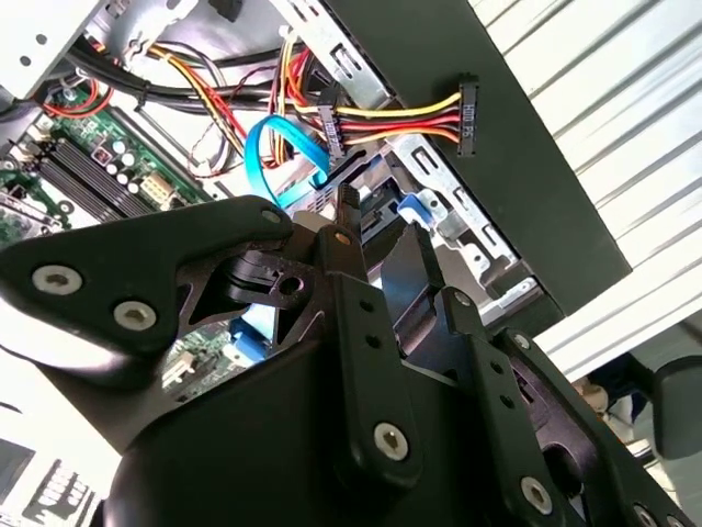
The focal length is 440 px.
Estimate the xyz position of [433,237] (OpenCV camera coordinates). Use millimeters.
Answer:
(39, -11, 200)

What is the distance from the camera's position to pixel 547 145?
6.41 inches

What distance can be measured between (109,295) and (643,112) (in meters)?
0.397

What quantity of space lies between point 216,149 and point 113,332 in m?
0.276

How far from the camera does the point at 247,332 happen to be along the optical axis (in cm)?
21.5

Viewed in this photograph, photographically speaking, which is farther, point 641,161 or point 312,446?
point 641,161

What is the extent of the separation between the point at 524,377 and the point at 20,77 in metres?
0.190

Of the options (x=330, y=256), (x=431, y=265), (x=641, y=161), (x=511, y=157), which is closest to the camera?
(x=330, y=256)

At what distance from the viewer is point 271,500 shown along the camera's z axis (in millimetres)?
57

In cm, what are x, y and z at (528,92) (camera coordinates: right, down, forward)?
(13.4, -12.6, 32.3)

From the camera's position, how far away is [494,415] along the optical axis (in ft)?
0.263

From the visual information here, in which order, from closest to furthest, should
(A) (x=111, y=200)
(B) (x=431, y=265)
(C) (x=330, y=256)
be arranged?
(C) (x=330, y=256), (B) (x=431, y=265), (A) (x=111, y=200)

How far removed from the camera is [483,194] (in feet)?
0.560

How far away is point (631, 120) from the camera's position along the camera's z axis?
33.7 cm

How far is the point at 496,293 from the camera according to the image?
0.199 metres

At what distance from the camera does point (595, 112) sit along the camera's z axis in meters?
0.333

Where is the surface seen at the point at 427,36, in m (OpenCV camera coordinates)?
(0.026, -0.074, 0.142)

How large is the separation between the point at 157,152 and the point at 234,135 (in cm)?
10.0

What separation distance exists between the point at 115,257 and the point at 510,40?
31.7cm

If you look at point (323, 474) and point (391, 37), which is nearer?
point (323, 474)

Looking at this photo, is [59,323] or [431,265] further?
[431,265]

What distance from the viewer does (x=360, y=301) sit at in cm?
9.2

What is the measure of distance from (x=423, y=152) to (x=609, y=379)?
34.35 inches
